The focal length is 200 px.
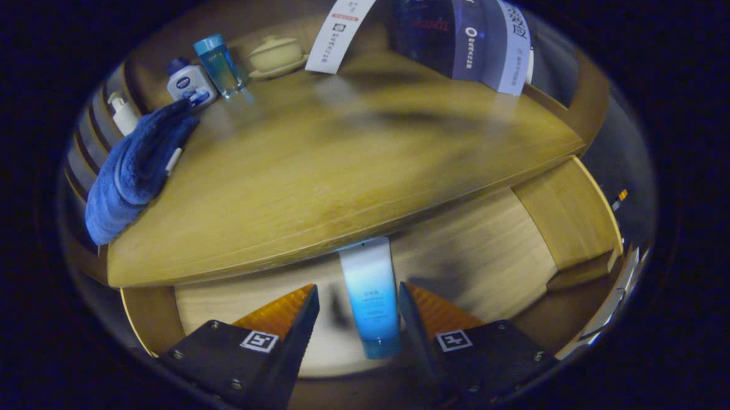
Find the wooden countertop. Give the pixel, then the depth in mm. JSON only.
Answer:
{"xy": [309, 167], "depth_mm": 95}

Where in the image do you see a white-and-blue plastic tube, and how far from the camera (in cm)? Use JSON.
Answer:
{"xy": [372, 296], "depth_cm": 14.6}

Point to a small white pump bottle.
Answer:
(123,114)

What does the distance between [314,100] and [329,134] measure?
2.36 inches

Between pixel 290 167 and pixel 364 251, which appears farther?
pixel 364 251

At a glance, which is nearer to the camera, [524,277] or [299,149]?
[299,149]

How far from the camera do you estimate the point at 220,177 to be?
0.329 ft

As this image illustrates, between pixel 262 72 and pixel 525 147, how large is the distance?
0.294 m

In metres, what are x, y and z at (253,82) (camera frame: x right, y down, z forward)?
(-0.167, -0.214, 0.214)

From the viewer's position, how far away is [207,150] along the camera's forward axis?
0.402 ft

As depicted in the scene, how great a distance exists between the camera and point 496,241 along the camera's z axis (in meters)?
0.173

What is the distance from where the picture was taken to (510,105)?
0.119m

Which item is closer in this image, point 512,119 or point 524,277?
point 512,119

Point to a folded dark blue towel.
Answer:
[136,167]

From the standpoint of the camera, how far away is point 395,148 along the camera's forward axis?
0.316 feet

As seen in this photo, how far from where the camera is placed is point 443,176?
0.278ft

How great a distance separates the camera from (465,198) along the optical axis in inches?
3.26

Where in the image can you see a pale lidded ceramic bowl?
(276,55)

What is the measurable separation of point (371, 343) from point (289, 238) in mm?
125

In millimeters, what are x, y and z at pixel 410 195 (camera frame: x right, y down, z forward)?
(18, -5, 81)

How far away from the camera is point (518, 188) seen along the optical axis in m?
0.181

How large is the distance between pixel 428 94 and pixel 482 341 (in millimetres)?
175

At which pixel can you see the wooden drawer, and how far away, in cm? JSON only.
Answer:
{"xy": [488, 253], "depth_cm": 17.0}
